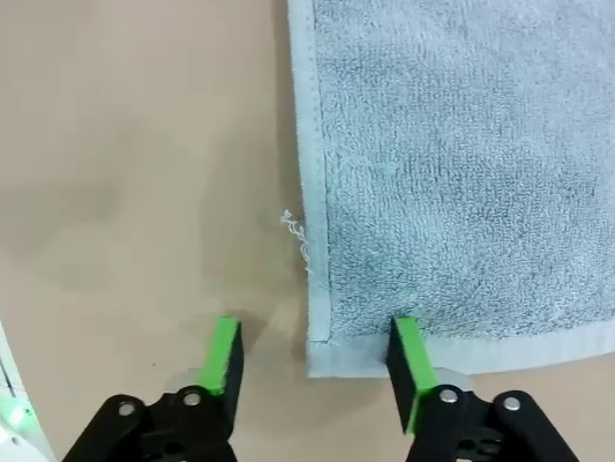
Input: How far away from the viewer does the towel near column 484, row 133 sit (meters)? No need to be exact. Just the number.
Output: 0.13
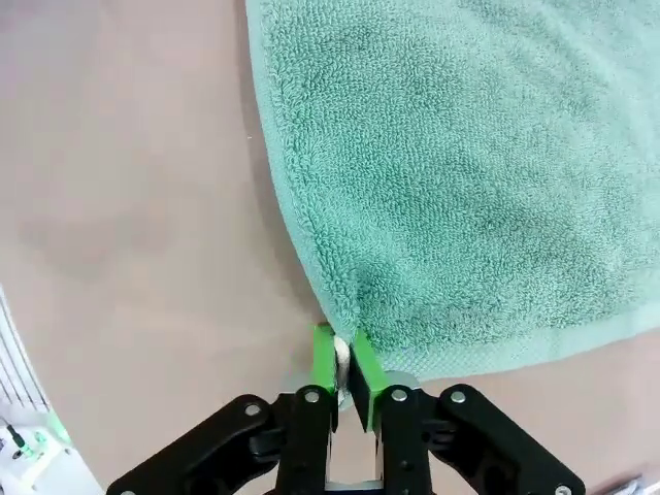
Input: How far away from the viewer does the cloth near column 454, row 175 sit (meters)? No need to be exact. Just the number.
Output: 0.13
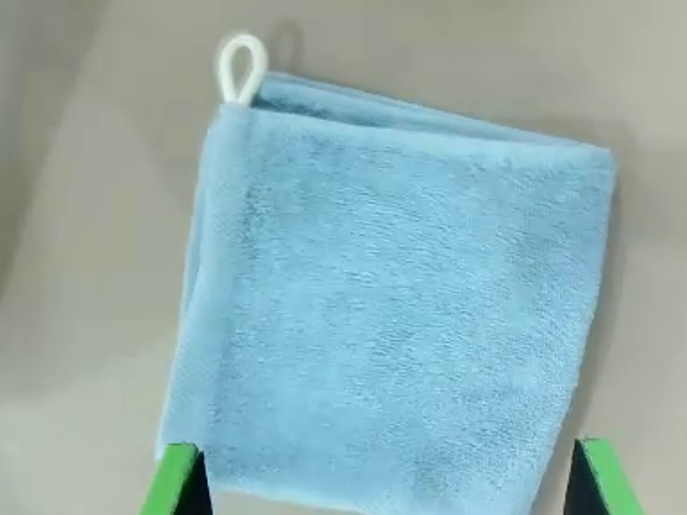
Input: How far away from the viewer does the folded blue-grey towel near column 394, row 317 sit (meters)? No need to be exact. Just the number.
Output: 0.27
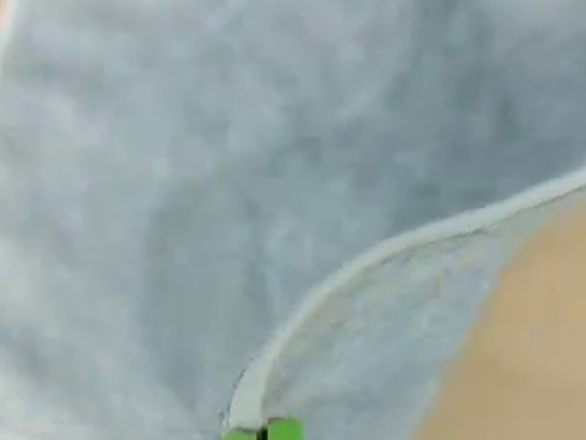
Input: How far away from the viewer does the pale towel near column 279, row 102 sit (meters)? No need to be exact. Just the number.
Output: 0.26
